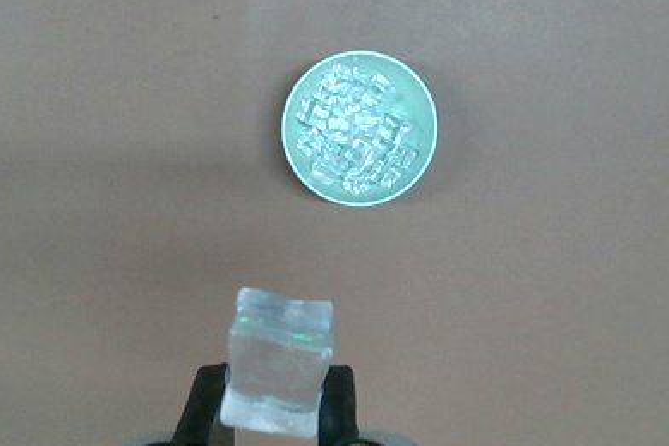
range to the cube located at 277,359 = 14.9 centimeters
range to the bowl located at 290,127 = 58.9 centimeters
estimated width of the cube located at 277,359 = 2.3 centimeters
